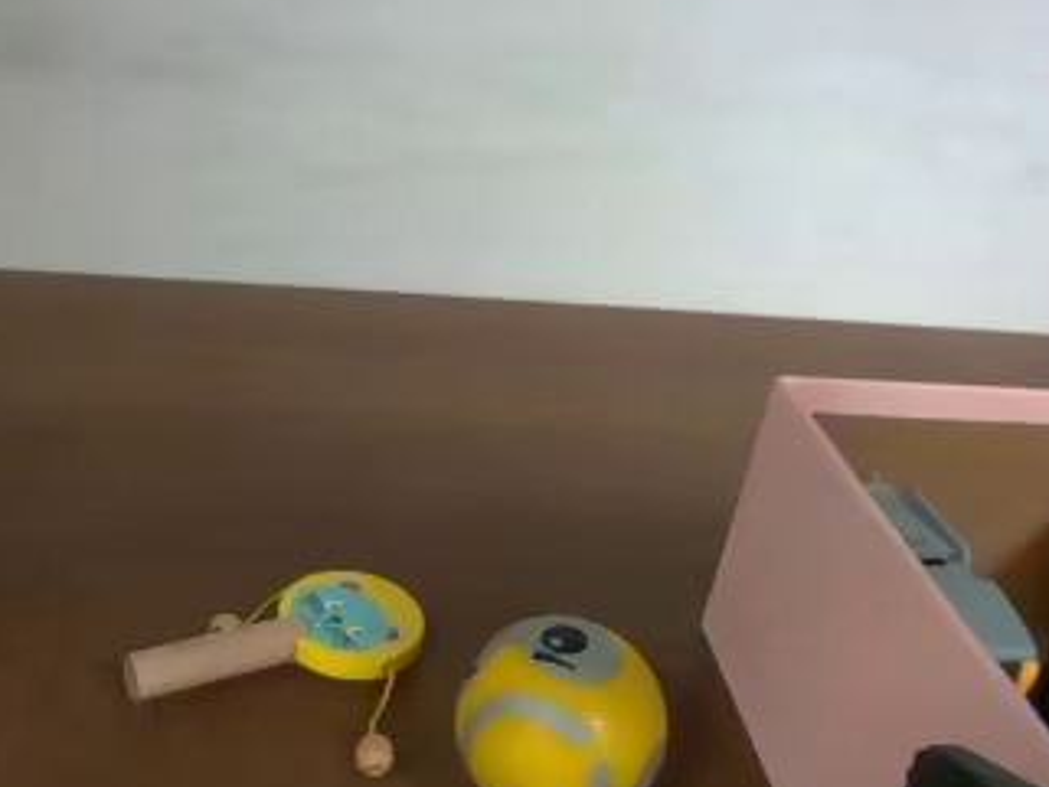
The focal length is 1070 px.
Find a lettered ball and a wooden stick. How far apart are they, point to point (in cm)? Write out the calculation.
Lettered ball: at (563, 710), depth ≈ 27.3 cm
Wooden stick: at (214, 658), depth ≈ 33.1 cm
Gap across the image ≈ 10.0 cm
Depth gap = 33.1 - 27.3 = 5.8 cm
Distance = √(gap across the image² + depth gap²) = √(10.0² + 5.8²) = 11.6 cm
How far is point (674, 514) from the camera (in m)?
0.446
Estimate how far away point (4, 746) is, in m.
0.310
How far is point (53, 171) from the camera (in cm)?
57.4
